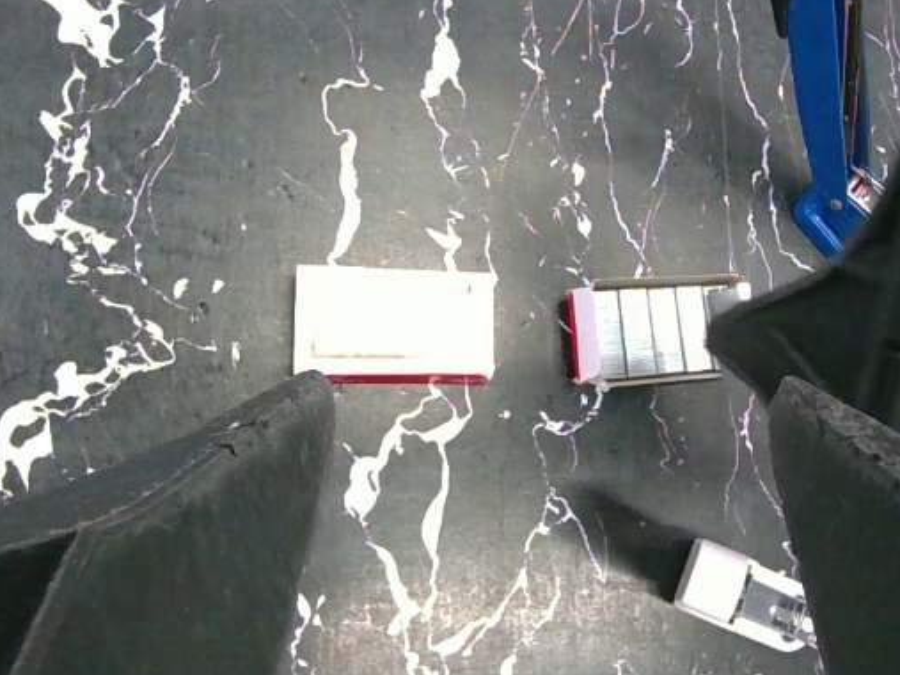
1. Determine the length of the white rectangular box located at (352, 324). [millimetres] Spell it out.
sixty-seven millimetres
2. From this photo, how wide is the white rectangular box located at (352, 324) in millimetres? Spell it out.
thirty-eight millimetres
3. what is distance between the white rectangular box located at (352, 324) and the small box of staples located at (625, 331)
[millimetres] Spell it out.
one hundred six millimetres
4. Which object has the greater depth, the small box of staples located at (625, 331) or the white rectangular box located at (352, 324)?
the small box of staples
